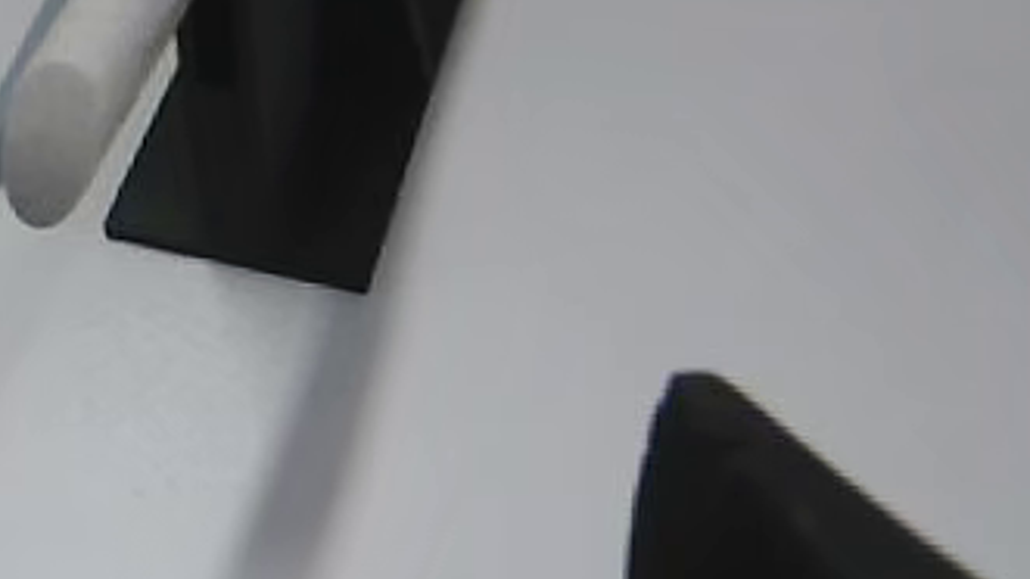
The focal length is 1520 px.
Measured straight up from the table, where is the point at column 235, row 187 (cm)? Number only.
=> 3.4
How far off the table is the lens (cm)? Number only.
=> 34.5
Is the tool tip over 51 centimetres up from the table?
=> No.
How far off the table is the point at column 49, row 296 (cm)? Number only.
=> 0.0
